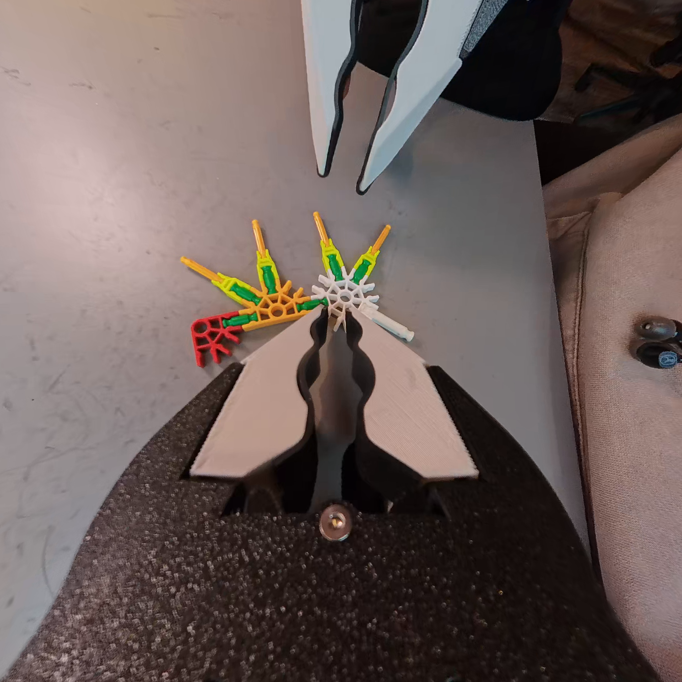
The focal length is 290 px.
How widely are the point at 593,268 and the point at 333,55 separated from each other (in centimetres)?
17.0

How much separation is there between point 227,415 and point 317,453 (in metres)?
0.074

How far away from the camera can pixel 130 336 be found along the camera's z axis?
142 millimetres

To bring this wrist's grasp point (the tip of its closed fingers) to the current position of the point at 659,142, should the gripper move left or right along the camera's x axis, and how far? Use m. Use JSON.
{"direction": "right", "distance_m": 0.220}

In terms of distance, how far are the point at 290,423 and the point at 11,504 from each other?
135mm

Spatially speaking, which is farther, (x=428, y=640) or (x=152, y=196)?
(x=152, y=196)

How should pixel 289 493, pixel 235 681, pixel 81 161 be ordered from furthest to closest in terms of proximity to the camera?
pixel 81 161, pixel 289 493, pixel 235 681

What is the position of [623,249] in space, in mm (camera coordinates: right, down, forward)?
(153, -49, 155)

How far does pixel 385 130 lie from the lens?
5.38 inches

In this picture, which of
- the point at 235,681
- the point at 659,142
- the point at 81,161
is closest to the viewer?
the point at 235,681

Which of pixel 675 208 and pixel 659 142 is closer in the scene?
pixel 675 208

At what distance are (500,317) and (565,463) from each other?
3.44 inches

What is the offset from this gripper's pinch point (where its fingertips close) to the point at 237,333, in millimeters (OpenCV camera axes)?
(-54, 10, -2)

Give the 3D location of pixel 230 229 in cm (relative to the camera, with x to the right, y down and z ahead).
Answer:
(-6.4, -6.5, 16.7)

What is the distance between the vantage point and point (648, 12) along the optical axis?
159.2 centimetres

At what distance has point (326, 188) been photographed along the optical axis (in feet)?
0.605

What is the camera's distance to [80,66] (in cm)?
18.2

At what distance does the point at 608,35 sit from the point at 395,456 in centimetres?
261.3

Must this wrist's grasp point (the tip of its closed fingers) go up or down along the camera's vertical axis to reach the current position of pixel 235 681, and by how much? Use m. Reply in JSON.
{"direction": "down", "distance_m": 0.058}

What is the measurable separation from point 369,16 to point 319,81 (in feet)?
0.480

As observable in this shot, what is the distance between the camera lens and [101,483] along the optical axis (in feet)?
0.404

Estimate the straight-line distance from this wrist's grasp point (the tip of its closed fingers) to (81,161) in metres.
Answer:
0.173

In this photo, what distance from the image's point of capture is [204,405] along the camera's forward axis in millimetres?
81

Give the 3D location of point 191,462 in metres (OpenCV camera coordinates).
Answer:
(-0.035, 0.028, 0.066)

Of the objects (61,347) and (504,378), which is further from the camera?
(504,378)

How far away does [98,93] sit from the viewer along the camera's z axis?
0.178m

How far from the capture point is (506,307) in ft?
0.588
